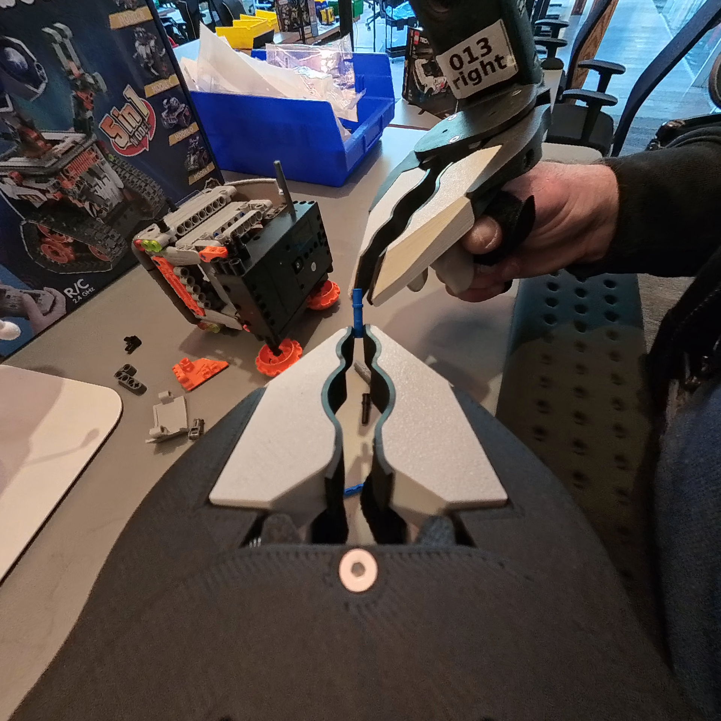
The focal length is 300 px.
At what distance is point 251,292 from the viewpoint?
20.1cm

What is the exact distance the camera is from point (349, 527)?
0.194 meters

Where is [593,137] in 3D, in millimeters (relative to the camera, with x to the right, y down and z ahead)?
(1237, -1182, 1604)

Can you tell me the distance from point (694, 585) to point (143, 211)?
20.67 inches

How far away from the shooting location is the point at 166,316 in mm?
309

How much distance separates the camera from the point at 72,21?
24.8 cm

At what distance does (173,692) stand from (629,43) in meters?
5.680

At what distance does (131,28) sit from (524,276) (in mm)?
420

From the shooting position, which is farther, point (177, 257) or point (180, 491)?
point (177, 257)

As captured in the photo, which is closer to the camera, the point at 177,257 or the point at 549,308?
the point at 177,257

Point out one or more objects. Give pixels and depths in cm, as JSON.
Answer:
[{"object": "perforated chair seat", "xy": [577, 390], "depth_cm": 21.9}, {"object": "blue bin", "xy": [288, 128], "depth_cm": 39.2}, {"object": "orange plate", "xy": [199, 370], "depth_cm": 26.4}, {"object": "small blue pin", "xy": [356, 312], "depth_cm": 14.5}, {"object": "toy box", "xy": [78, 136], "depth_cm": 27.4}]

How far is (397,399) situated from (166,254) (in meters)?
0.216

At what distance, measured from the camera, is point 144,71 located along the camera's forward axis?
30.0cm

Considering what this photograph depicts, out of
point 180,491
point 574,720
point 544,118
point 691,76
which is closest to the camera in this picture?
point 574,720

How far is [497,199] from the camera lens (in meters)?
0.164

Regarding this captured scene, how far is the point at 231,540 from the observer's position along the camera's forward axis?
57 millimetres

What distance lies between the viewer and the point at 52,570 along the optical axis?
0.616 feet

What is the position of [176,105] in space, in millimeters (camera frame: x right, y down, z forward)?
(-204, -283, 336)
